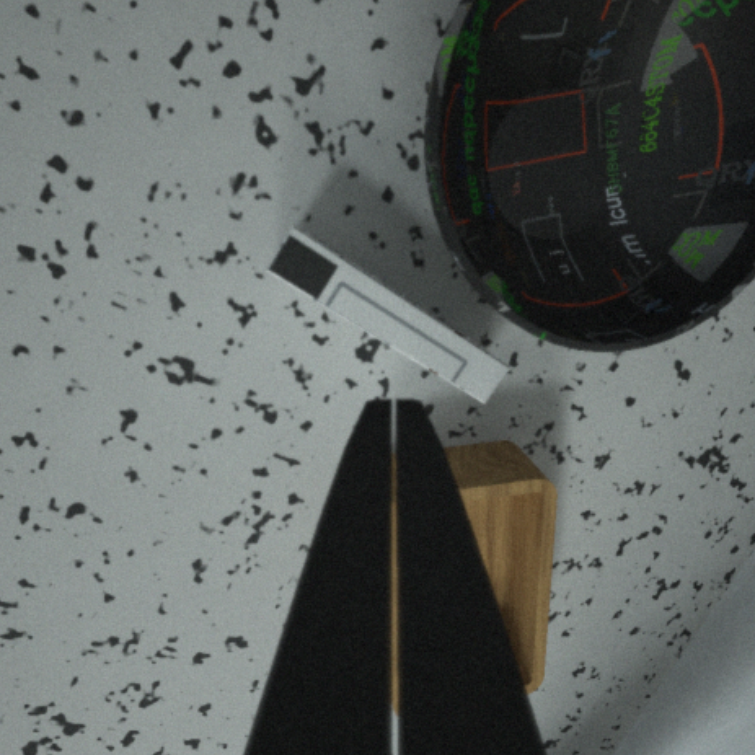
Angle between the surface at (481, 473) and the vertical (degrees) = 0
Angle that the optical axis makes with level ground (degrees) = 70
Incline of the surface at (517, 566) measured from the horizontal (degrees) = 88
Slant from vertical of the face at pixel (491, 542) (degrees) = 90
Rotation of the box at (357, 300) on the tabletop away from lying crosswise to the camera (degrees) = 33
